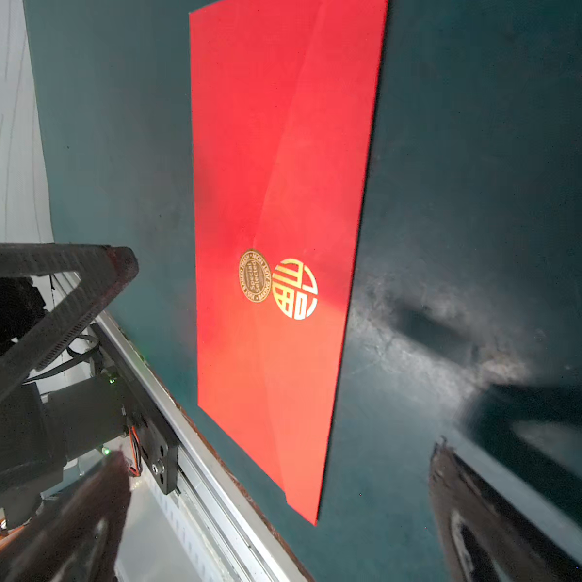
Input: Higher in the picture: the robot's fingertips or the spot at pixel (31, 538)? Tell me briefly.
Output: The robot's fingertips are higher in the picture.
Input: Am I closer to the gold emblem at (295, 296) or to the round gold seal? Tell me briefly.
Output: closer: the gold emblem
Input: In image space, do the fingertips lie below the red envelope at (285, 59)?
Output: Yes.
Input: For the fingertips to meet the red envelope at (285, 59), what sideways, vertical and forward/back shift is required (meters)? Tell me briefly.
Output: Estimate: 0.003 metres right, 0.105 metres up and 0.088 metres forward.
